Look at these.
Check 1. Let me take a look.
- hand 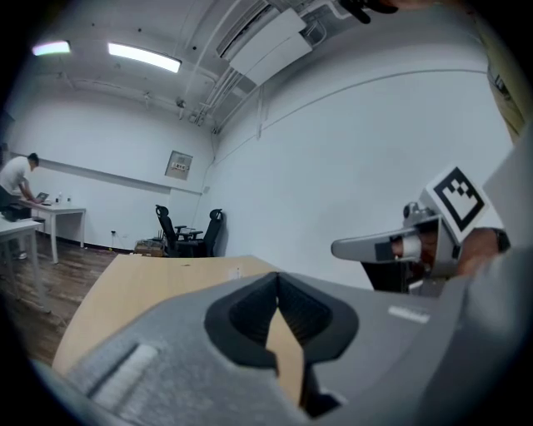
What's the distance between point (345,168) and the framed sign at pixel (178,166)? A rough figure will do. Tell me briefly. Best guess: 2.8 m.
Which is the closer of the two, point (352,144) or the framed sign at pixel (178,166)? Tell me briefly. Point (352,144) is closer to the camera.
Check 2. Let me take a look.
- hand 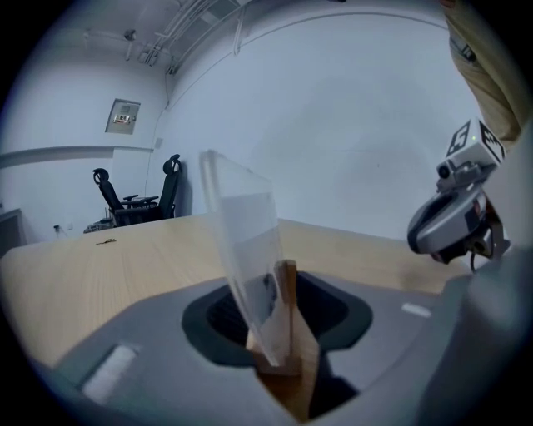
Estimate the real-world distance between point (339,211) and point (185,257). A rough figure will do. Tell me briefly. About 0.5 m.
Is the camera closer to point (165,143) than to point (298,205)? No.
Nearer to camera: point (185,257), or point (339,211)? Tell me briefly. Point (185,257) is closest.
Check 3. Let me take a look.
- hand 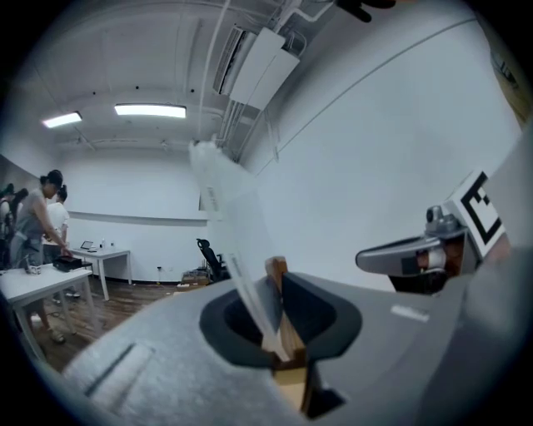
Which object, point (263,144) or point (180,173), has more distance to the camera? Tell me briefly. Point (180,173) is farther.
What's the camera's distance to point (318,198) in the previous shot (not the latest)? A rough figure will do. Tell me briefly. Close to 0.5 m.
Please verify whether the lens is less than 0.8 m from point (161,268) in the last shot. No.
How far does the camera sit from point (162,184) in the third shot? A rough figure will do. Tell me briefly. I'd say 2.1 m.
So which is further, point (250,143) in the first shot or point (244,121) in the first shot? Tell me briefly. Point (244,121) in the first shot is farther.
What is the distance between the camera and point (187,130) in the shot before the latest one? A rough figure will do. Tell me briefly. That's 0.9 m.
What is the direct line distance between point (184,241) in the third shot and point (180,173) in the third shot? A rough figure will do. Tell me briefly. Close to 1.5 m.
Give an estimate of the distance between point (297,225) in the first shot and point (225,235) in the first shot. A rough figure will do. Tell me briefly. Looks like 1.1 m.
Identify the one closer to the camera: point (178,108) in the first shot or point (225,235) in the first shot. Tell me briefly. The nearer one is point (225,235) in the first shot.
